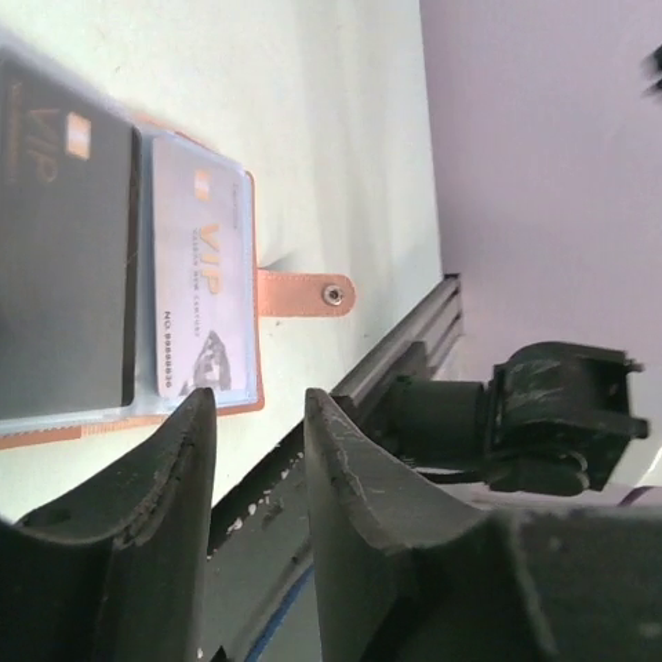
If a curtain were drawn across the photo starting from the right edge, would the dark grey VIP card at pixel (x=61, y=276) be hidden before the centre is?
No

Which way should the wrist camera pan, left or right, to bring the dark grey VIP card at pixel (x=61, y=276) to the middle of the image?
Left

